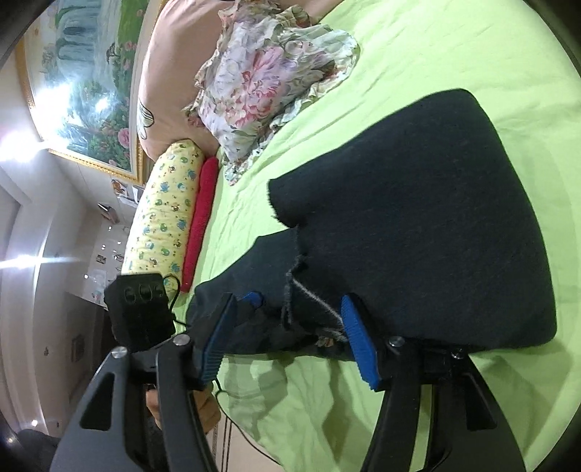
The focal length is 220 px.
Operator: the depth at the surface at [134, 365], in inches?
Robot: 2.4 inches.
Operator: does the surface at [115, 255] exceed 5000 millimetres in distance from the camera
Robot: No.
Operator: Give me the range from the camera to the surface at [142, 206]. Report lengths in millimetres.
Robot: 667 millimetres.
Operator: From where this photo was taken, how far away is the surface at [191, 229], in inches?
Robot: 26.3 inches.
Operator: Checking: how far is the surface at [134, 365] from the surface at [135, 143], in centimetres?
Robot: 137.9 centimetres.
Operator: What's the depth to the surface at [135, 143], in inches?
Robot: 38.7 inches.
